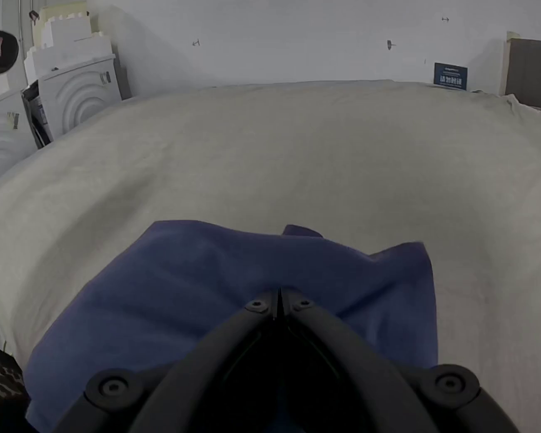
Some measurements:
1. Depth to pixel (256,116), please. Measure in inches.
Approx. 18.4 inches
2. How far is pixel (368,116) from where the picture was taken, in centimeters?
Approx. 41.0 centimeters
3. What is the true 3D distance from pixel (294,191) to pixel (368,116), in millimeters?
Approx. 288 millimeters
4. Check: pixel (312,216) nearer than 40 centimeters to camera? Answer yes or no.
Yes
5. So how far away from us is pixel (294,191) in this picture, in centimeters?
Approx. 24.7 centimeters
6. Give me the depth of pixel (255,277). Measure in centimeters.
Approx. 13.9 centimeters
